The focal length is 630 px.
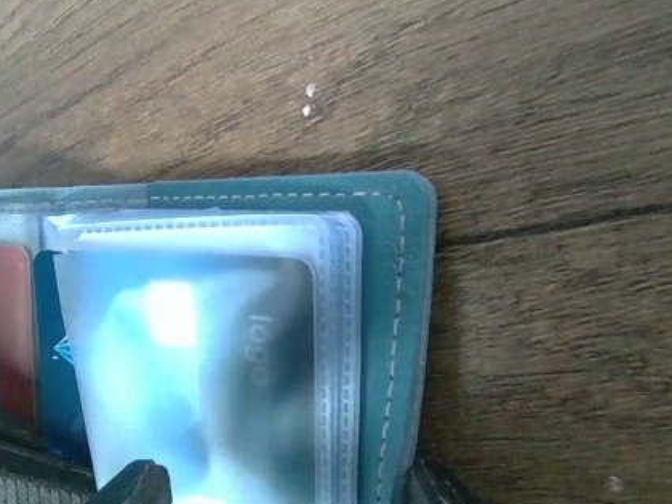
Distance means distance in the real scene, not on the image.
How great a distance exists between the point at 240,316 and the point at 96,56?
6.9cm

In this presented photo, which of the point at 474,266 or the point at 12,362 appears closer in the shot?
the point at 474,266

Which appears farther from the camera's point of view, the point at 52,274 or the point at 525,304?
the point at 52,274

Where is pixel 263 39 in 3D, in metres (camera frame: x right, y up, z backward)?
(-0.013, 0.036, -0.107)

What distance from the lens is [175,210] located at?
0.105 meters

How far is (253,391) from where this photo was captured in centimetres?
9.7

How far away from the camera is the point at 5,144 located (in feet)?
0.477

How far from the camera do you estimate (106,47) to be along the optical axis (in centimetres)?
12.6

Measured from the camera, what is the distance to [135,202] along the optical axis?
110 millimetres

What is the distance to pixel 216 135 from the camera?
0.372ft

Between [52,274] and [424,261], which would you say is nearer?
[424,261]

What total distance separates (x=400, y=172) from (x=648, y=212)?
0.105ft

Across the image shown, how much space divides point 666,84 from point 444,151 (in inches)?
1.11

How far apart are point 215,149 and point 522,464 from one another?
0.073 metres

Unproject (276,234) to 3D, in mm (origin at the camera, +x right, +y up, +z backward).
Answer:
(-9, 3, -93)

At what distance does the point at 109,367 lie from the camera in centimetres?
10.8

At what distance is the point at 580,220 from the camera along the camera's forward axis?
85mm

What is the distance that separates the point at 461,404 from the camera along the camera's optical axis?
0.094 metres

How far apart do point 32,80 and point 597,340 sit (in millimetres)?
128

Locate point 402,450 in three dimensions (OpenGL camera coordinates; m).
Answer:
(0.009, -0.028, -0.090)

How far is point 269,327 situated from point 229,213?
0.019 metres
